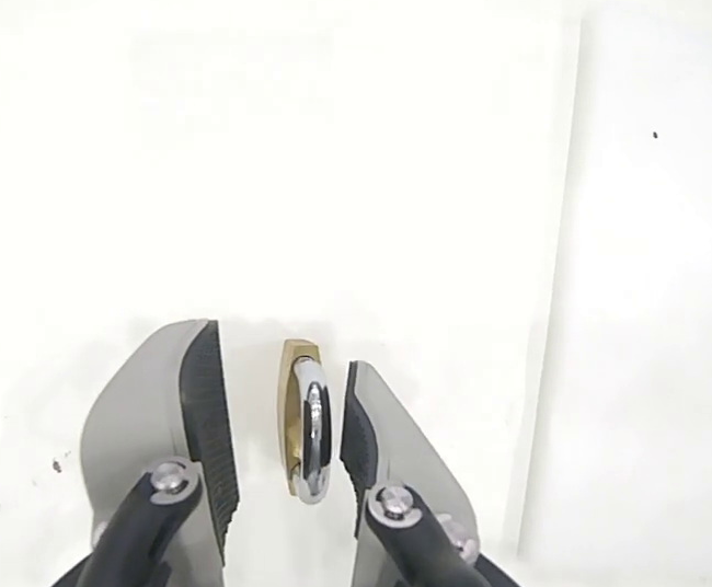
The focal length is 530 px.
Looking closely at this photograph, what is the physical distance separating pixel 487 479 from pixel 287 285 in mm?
100

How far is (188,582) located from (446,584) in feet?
0.134

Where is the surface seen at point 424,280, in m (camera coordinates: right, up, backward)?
(0.023, 0.004, -0.185)

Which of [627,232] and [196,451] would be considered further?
[627,232]

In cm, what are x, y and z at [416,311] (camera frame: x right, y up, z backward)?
(2.1, -0.6, -18.4)

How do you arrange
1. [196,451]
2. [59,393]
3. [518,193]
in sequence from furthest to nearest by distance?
[518,193]
[59,393]
[196,451]

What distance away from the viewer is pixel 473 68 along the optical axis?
189 millimetres

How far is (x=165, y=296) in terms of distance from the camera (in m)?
0.169

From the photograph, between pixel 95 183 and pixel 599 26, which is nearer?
pixel 95 183

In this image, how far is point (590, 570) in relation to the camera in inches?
7.70

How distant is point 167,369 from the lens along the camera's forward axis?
0.340ft

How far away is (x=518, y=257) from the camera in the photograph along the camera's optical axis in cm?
19.1

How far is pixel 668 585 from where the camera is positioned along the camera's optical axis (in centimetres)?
20.2

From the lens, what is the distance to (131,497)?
0.262 feet

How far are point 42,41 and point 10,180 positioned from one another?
0.044 metres

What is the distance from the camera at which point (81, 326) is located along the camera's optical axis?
0.163 meters

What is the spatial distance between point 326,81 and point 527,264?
0.091m

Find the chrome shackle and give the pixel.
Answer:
[313,434]
